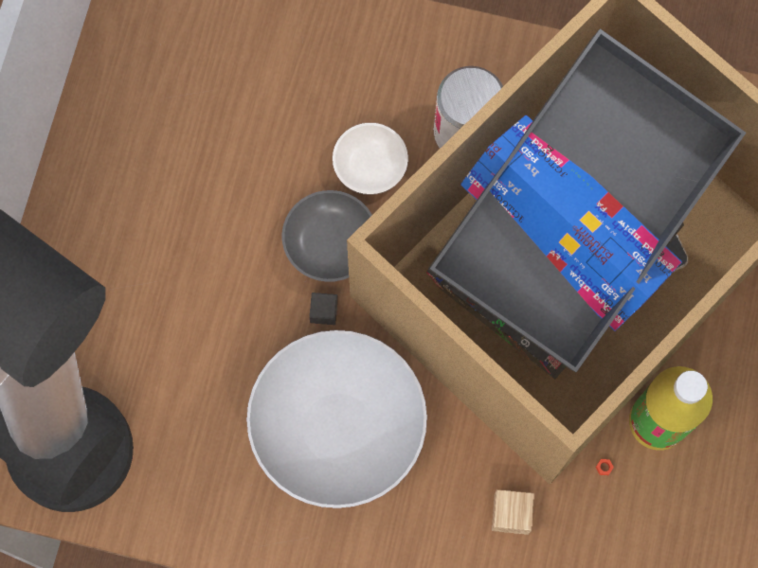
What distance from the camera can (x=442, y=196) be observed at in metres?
1.731

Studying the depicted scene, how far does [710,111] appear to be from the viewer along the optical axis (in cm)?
157.6

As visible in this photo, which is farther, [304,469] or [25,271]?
[304,469]

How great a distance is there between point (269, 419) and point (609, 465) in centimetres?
36.8

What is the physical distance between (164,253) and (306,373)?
0.705 ft

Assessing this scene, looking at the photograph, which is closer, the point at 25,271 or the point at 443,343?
the point at 25,271

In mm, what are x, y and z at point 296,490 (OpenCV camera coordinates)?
(-87, 216, 1702)

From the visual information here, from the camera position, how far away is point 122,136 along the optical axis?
6.078 ft

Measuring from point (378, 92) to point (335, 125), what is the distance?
63 millimetres

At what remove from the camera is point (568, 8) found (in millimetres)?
2644

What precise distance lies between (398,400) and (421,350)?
6.3 cm

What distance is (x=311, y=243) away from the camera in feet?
5.959

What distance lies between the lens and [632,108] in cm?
162.7

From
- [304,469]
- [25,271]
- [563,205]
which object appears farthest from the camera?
[304,469]

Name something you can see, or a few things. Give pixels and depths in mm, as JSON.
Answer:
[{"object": "bowl", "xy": [369, 158], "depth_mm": 1842}, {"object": "cube", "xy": [513, 512], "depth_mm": 1705}]

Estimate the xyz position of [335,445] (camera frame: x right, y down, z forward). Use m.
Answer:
(-0.046, 0.174, 1.758)

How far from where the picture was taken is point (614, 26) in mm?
1746

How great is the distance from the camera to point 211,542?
5.691 feet
